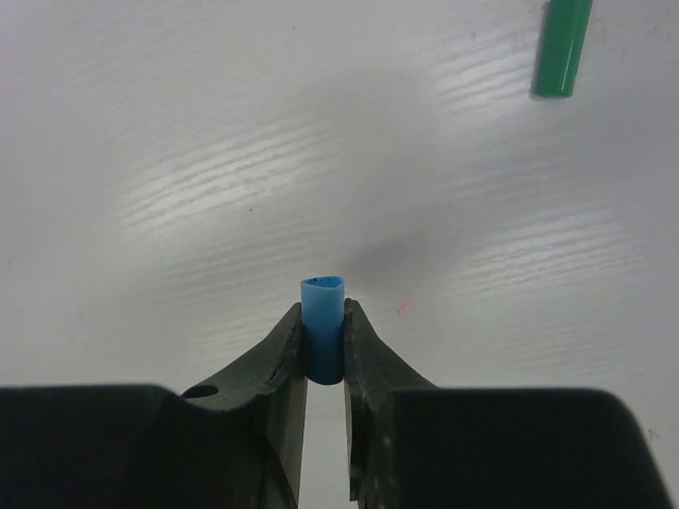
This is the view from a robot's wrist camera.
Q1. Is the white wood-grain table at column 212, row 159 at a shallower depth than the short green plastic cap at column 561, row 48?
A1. Nope.

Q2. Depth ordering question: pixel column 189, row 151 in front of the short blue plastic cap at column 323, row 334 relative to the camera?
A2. Nope.

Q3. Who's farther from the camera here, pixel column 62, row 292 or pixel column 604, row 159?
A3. pixel column 62, row 292

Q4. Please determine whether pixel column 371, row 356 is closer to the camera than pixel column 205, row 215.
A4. Yep.

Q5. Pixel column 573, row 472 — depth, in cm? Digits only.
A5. 3.0

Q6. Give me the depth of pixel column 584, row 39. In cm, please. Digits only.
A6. 13.7

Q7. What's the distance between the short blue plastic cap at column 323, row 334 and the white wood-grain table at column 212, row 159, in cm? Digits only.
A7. 9.0

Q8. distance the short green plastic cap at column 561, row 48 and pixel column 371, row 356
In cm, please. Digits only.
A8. 11.9

